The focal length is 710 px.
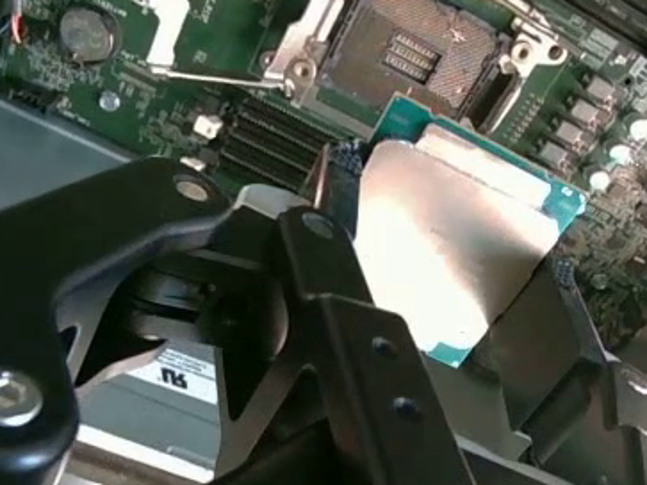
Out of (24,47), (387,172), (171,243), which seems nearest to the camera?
(171,243)

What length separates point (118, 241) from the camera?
91 mm

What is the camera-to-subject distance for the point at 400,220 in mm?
144

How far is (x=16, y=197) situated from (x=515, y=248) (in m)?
0.187

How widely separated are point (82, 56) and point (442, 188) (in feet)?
0.633

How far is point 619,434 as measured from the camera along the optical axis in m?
0.099

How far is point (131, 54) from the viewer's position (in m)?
0.287

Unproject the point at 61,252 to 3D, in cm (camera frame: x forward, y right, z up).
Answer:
(8.5, -3.0, -0.1)

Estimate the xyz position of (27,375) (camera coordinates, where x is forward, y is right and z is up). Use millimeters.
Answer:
(68, -27, -12)

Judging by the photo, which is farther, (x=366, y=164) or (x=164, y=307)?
(x=366, y=164)

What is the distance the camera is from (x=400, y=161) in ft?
0.454

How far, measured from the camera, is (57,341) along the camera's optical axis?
0.073 meters

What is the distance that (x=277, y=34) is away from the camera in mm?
276

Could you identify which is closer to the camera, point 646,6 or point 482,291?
point 482,291

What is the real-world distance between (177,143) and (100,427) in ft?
0.490

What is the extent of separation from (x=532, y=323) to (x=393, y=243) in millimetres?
33

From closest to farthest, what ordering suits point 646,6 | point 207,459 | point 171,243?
1. point 171,243
2. point 207,459
3. point 646,6

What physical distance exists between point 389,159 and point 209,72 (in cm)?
16.6

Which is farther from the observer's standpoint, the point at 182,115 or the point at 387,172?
the point at 182,115

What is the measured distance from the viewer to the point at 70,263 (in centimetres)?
8.4

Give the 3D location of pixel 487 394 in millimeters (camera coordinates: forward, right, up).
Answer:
(295, 70, -65)

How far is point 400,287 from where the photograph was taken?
15.3 cm

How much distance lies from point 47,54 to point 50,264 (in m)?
0.235
